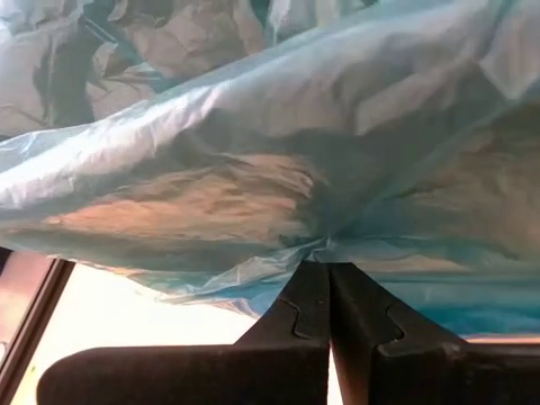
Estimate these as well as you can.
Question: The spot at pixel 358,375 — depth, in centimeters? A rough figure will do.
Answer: 7 cm.

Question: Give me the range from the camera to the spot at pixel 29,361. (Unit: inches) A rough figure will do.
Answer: About 17 in.

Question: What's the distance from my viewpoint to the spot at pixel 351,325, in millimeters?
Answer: About 71 mm.

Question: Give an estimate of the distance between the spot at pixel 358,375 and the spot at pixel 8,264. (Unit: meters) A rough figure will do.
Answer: Approximately 2.69 m.

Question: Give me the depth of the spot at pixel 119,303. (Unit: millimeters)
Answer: The depth is 397 mm.

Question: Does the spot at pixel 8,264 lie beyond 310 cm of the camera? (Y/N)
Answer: N.

